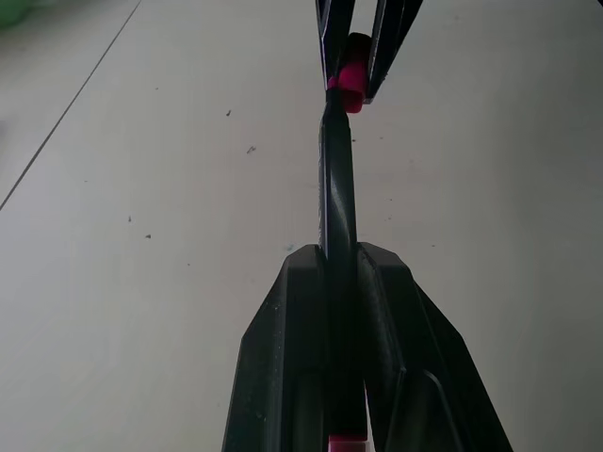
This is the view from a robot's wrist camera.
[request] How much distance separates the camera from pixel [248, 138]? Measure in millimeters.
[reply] 212 millimeters.
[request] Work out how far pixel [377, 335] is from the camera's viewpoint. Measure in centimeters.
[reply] 6.9 centimeters.
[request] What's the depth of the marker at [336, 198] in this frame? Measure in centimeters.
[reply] 9.6 centimeters.
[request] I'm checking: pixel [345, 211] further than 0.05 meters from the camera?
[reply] Yes.
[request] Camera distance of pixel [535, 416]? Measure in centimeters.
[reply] 11.3 centimeters.
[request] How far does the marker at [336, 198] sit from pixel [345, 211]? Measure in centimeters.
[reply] 0.4 centimeters.
